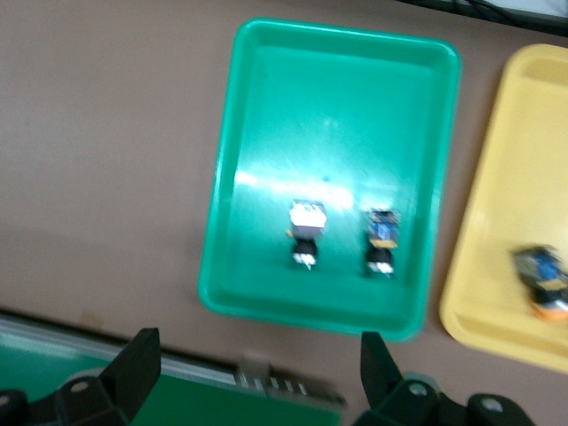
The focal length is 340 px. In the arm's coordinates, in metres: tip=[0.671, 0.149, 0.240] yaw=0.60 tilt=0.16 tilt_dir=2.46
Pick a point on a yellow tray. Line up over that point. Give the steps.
Yellow tray: at (517, 208)
Where the gripper would land: (284, 271)
Error right in the picture ~ 0.270 m
Error up in the picture ~ 0.070 m
Picture right, in the arm's axes = (cos(yaw), sin(yaw)) = (cos(0.60), sin(0.60)) = (0.825, 0.565)
Picture up, in the arm's axes = (-sin(yaw), cos(yaw)) = (-0.565, 0.825)
Move = error right * picture right + error up * picture up = 0.270 * (0.825, 0.565) + 0.070 * (-0.565, 0.825) = (0.183, 0.210) m
New position = tip + move = (0.671, 0.149) + (0.183, 0.210) = (0.854, 0.359) m
Distance to move = sqrt(0.183**2 + 0.210**2) = 0.279 m
Lined up to begin with (within 0.02 m)? 0.279 >= 0.02, so no
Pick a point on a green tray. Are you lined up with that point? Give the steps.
Green tray: at (338, 120)
Where the gripper would land: (284, 271)
Error right in the picture ~ 0.066 m
Error up in the picture ~ 0.176 m
Picture right, in the arm's axes = (cos(yaw), sin(yaw)) = (cos(0.60), sin(0.60)) = (0.825, 0.565)
Picture up, in the arm's axes = (-sin(yaw), cos(yaw)) = (-0.565, 0.825)
Move = error right * picture right + error up * picture up = 0.066 * (0.825, 0.565) + 0.176 * (-0.565, 0.825) = (-0.045, 0.182) m
New position = tip + move = (0.671, 0.149) + (-0.045, 0.182) = (0.626, 0.331) m
Distance to move = sqrt((-0.045)**2 + 0.182**2) = 0.187 m
Lined up (within 0.02 m)? 0.187 >= 0.02, so no
